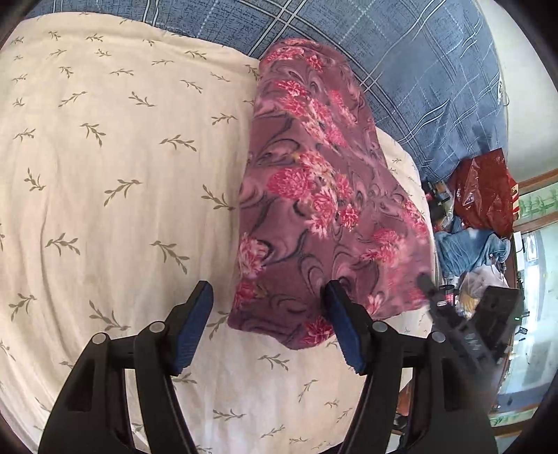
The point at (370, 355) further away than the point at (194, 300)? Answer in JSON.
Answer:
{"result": false}
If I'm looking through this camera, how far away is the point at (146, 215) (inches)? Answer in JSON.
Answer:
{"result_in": 4.1}
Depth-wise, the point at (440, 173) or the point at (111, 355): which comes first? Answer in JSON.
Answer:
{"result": "point at (111, 355)"}
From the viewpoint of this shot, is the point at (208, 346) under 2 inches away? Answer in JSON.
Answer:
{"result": false}
